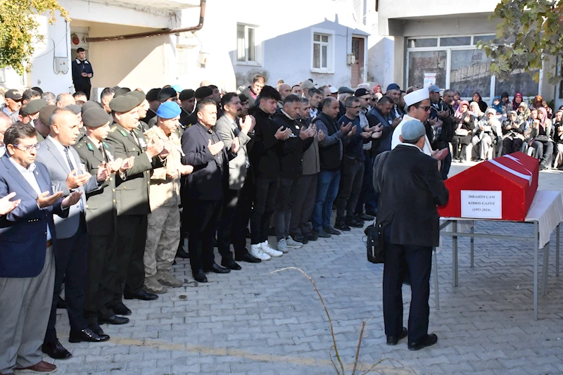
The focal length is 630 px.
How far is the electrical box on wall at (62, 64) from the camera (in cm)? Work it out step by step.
Endpoints: (61, 56), (61, 73)
Actual span ≈ 36.4 cm
Span in pixels = 73 - 56 = 17 px
Depth = focal length * actual span / span in pixels = 630 * 36.4 / 17 = 1348.9 cm
